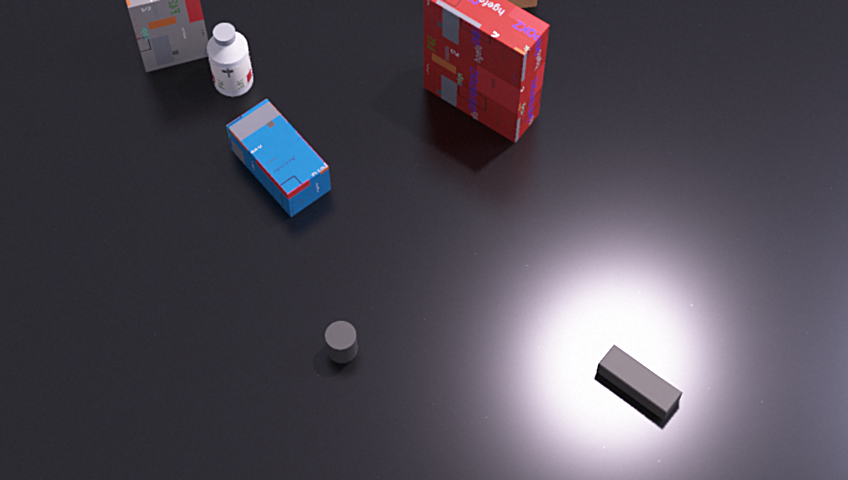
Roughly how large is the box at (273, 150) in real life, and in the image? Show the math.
Actual span ≈ 15.2 cm
Endpoints: (242, 115), (315, 198)
Span in pixels = √((315 - 242)² + (198 - 115)²) = 111 px
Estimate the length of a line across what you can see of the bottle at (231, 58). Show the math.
Actual span ≈ 5.2 cm
Endpoints: (210, 63), (248, 55)
Span in pixels = √((248 - 210)² + (63 - 55)²) = 39 px
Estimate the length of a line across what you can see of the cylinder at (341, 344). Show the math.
Actual span ≈ 5.4 cm
Endpoints: (339, 321), (343, 362)
Span in pixels = √((343 - 339)² + (362 - 321)²) = 41 px
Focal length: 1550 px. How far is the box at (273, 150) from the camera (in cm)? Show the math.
Distance = focal length × actual span / span in pixels = 1550 × 15.2 / 111 = 212.3 cm
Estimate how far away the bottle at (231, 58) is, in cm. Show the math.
Distance = focal length × actual span / span in pixels = 1550 × 5.2 / 39 = 206.7 cm
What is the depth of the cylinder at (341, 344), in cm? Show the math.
Distance = focal length × actual span / span in pixels = 1550 × 5.4 / 41 = 204.1 cm
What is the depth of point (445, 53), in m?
2.10
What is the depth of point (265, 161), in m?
2.08
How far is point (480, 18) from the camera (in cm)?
200.6
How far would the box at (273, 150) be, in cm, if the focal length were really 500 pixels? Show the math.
Distance = focal length × actual span / span in pixels = 500 × 15.2 / 111 = 68.5 cm
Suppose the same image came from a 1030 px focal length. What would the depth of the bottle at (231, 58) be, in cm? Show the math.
Distance = focal length × actual span / span in pixels = 1030 × 5.2 / 39 = 137.3 cm
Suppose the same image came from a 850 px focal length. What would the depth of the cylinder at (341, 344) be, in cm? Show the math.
Distance = focal length × actual span / span in pixels = 850 × 5.4 / 41 = 112.0 cm
